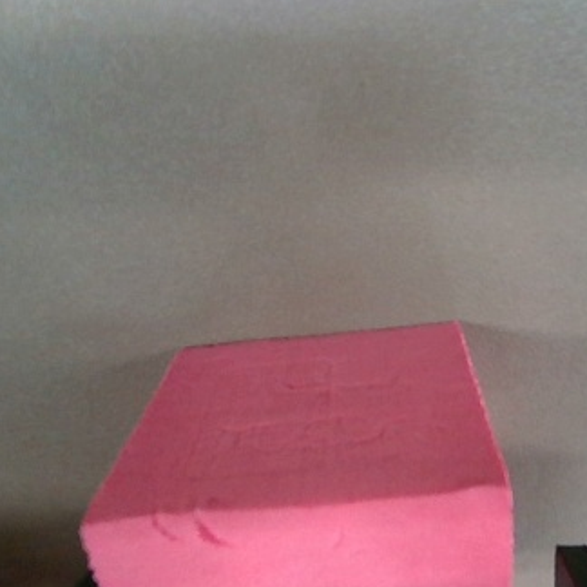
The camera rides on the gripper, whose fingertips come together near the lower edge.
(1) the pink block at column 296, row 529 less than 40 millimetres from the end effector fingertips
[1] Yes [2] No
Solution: 2
